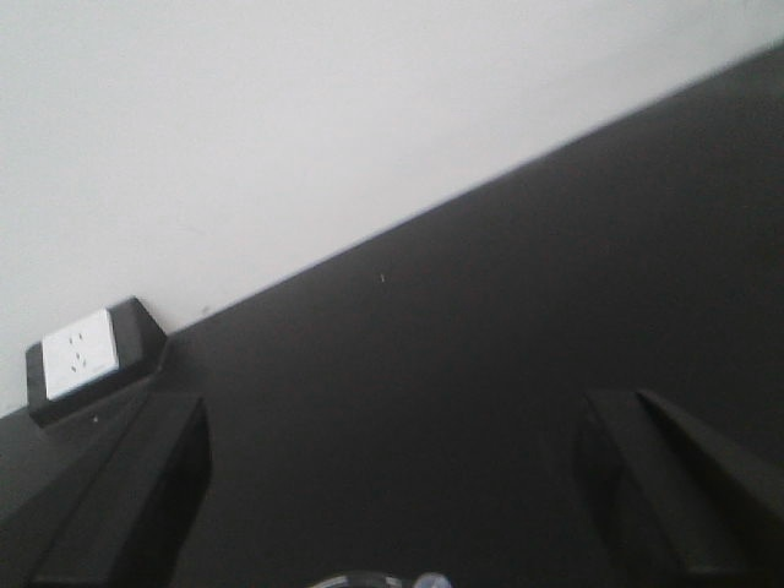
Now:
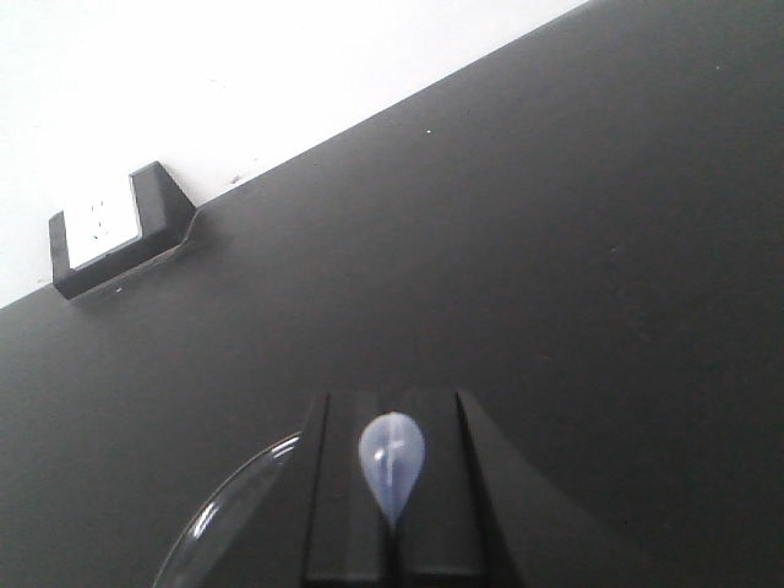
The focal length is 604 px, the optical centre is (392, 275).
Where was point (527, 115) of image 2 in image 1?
[465, 273]
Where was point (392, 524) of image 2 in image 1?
out of view
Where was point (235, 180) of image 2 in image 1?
[205, 310]
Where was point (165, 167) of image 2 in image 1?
[142, 301]
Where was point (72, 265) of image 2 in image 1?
[49, 395]
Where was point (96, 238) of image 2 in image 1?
[74, 369]
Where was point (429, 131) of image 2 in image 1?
[383, 279]
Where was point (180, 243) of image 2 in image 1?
[153, 372]
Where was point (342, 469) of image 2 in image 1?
out of view
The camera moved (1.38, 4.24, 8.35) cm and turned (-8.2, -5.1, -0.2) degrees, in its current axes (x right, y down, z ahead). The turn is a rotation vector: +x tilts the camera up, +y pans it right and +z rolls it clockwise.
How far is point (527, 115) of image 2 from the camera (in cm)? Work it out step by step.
In image 1: (465, 273)
Lens distortion: small
Without the rotation = (465, 273) rotated by (8.2, 5.1, 0.2) degrees = (522, 186)
Disparity in y = 186 - 115 = 71 px
Pixels from centre = 186 - 275 = -89 px
Depth = (focal length * move down - pixels from centre * move ahead) / disparity = (604 * 4.24 - (-89) * 8.35) / 71 = (2560.96 - (-743.15)) / 71 = 3304.11 / 71 = 46.5 cm
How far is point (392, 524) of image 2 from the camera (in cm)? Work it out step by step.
In image 1: out of view, so can't triangulate
Estimated depth: about 8.4 cm
